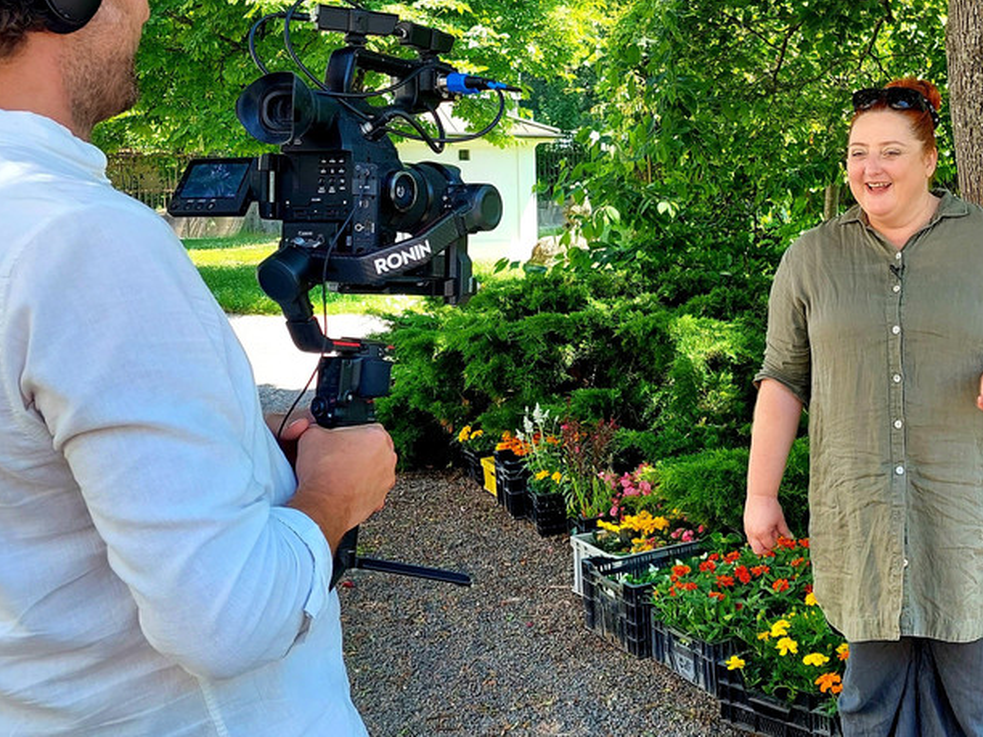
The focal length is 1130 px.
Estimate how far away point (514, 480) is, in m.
6.008
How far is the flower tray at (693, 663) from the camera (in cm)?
390.8
